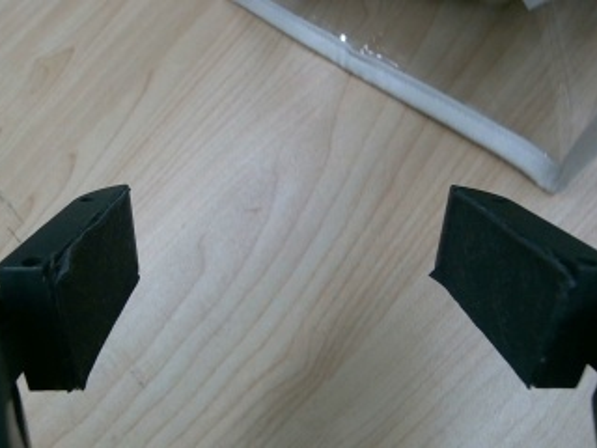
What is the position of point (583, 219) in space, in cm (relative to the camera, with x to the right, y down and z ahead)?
(11.4, -0.2, 17.3)

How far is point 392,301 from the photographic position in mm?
172

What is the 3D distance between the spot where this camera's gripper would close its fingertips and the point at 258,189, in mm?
90

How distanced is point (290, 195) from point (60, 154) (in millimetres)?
136

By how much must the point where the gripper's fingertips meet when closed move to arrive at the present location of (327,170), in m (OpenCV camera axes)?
(0.018, -0.021, 0.086)

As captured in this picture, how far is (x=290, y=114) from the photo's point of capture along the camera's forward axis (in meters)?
0.21

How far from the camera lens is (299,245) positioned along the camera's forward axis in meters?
0.18

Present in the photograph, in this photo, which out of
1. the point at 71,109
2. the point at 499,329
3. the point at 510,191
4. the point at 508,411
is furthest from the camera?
the point at 71,109

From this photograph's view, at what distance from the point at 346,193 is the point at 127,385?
0.13 meters

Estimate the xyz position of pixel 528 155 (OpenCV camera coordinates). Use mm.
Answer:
(97, -29, 179)

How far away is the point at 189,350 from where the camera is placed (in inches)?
6.97

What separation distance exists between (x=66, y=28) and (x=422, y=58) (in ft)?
0.73

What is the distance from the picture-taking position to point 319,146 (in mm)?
198

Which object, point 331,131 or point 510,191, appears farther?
point 331,131

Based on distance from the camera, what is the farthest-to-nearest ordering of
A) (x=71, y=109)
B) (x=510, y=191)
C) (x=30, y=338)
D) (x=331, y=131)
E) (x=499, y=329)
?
(x=71, y=109)
(x=331, y=131)
(x=510, y=191)
(x=499, y=329)
(x=30, y=338)

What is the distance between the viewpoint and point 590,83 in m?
0.19

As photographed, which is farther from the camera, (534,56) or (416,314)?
(534,56)

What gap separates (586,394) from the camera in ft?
0.51

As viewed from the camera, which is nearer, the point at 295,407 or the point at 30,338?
the point at 30,338

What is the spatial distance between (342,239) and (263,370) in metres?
0.07

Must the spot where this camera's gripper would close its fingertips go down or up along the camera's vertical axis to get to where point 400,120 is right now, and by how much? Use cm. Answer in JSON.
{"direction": "up", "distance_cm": 4.5}

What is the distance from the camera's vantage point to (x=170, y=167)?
0.21 meters

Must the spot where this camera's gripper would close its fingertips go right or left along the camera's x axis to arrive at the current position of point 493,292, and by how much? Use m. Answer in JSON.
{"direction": "right", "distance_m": 0.046}

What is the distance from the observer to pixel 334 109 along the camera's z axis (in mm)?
203

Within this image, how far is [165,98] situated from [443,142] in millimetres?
148

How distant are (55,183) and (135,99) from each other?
65 millimetres

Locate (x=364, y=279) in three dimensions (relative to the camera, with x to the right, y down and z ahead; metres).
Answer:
(0.028, 0.024, 0.177)
